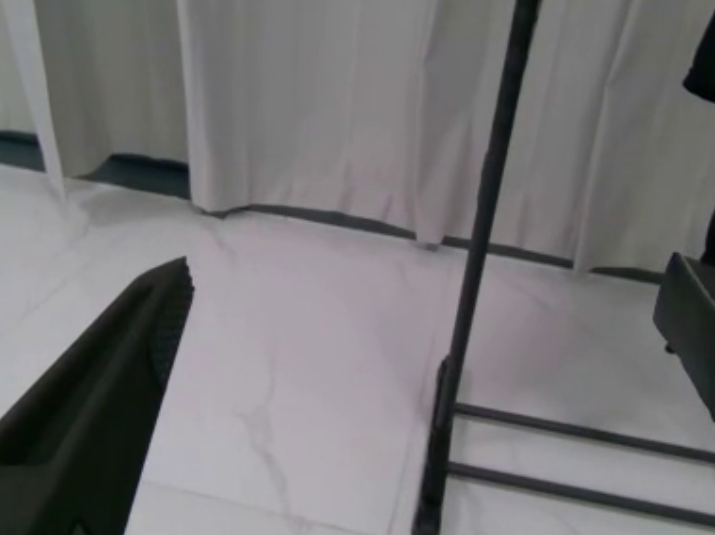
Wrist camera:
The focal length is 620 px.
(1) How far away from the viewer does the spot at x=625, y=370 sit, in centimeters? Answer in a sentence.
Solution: The spot at x=625, y=370 sits 125.6 cm from the camera.
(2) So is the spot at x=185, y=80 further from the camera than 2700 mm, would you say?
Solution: Nope.
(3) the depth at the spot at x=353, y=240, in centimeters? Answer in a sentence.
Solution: Relative to the camera, the spot at x=353, y=240 sits at a depth of 161.3 cm.
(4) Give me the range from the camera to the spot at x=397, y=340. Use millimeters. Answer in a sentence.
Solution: The spot at x=397, y=340 sits 1282 mm from the camera.
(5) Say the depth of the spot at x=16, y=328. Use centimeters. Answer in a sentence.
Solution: Relative to the camera, the spot at x=16, y=328 sits at a depth of 120.4 cm.
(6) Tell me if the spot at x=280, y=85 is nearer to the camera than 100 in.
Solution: Yep.
